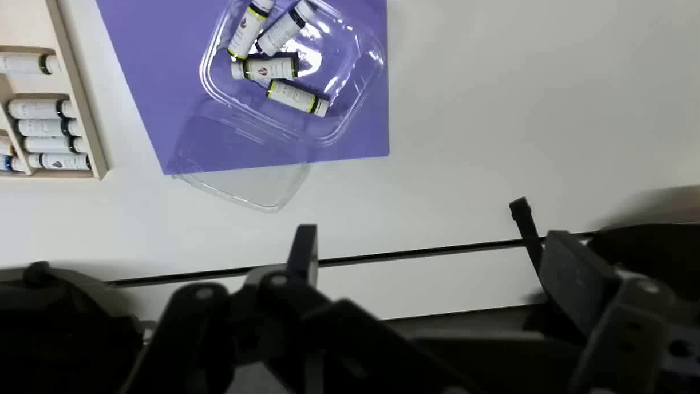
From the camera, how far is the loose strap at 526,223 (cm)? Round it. I'd say 72 cm.
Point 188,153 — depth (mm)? Close to 590 mm.
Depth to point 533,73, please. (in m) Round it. That's 0.57 m.
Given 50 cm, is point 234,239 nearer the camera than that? No
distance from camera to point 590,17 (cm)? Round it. The depth is 53 cm.
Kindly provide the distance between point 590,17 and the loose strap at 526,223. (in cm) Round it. Best guess: 33 cm.
